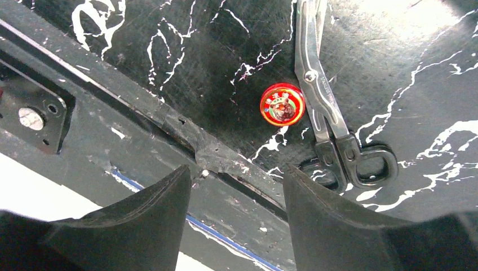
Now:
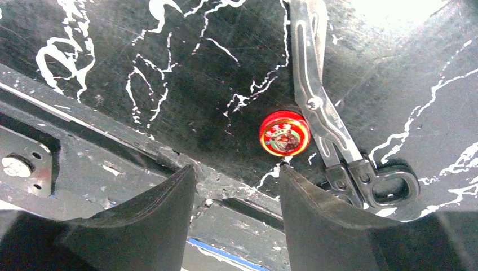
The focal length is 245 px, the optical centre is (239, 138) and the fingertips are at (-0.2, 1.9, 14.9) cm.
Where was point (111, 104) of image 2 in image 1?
[131, 63]
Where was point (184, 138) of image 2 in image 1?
[191, 102]
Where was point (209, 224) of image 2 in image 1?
[202, 198]
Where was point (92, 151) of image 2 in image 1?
[104, 111]
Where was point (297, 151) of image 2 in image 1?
[292, 121]
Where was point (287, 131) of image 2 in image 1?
[285, 100]
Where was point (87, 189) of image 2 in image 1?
[92, 151]
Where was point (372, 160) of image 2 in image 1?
[358, 138]
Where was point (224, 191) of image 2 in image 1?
[221, 164]
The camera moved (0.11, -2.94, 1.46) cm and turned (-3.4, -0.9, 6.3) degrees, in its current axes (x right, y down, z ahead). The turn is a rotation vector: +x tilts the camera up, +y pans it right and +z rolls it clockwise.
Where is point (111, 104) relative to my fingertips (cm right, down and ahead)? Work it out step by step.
In image 1: (131, 63)
Lens distortion: small
Corrected for the turn = (131, 63) rotated by (3.4, 0.9, -6.3) degrees = (125, 60)
Shift in y = 60 − 104 = -44 px
Pixels from centre = 60 − 138 = -78 px
Depth = (focal length × move down − pixels from centre × move ahead) / shift = (245 × (-2.94) − (-78) × 1.46) / (-44) = (-720.3 − (-113.88)) / (-44) = -606.42 / (-44) = 13.8 cm
Right of the camera = (x − centre x) × depth / focal length = (111 − 239) × 13.8 / 245 = -7.2 cm
Down from the camera = (y − centre y) × depth / focal length = (104 − 138) × 13.8 / 245 = -1.9 cm
From the fingertips = (right, down, depth) − fingertips = (-7.2, -1.9, 13.8) − (-0.2, 1.9, 14.9) = (-7.0, -3.8, -1.1) cm
If I closed now, would that point be between the fingertips? no
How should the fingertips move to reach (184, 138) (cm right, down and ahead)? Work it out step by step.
In image 1: (191, 102)
Lens distortion: small
Corrected for the turn = (191, 102) rotated by (3.4, 0.9, -6.3) degrees = (190, 93)
Shift in y = 93 − 138 = -45 px
Pixels from centre = 93 − 138 = -45 px
Depth = (focal length × move down − pixels from centre × move ahead) / shift = (245 × (-2.94) − (-45) × 1.46) / (-45) = (-720.3 − (-65.7)) / (-45) = -654.6 / (-45) = 14.5 cm
Right of the camera = (x − centre x) × depth / focal length = (184 − 239) × 14.5 / 245 = -3.3 cm
Down from the camera = (y − centre y) × depth / focal length = (138 − 138) × 14.5 / 245 = 0.0 cm
From the fingertips = (right, down, depth) − fingertips = (-3.3, 0.0, 14.5) − (-0.2, 1.9, 14.9) = (-3.1, -1.9, -0.4) cm
If I closed now, would that point be between the fingertips? maybe
